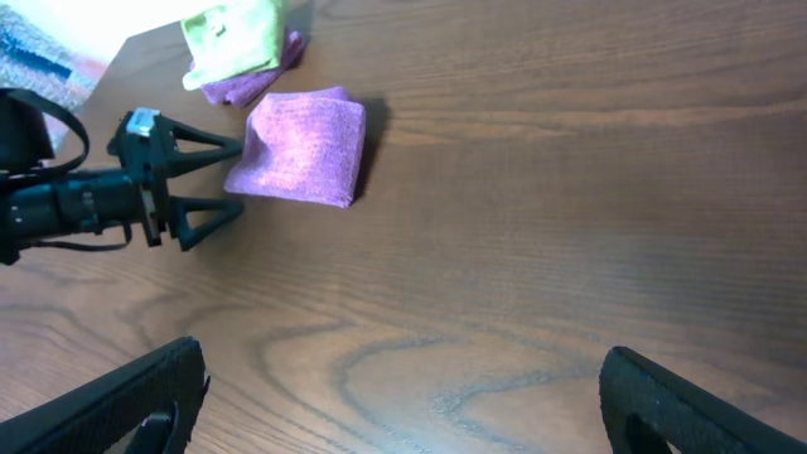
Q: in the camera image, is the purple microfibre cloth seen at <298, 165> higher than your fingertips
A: Yes.
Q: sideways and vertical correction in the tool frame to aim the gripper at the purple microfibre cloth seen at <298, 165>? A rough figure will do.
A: The sideways and vertical offset from the gripper's axis to the purple microfibre cloth seen at <298, 165> is 10 cm left and 4 cm down.
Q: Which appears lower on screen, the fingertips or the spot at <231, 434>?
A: The spot at <231, 434> is lower in the 2D image.
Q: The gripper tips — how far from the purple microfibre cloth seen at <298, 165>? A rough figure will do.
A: Distance from the claw tips to the purple microfibre cloth seen at <298, 165> is estimated at 33 cm.
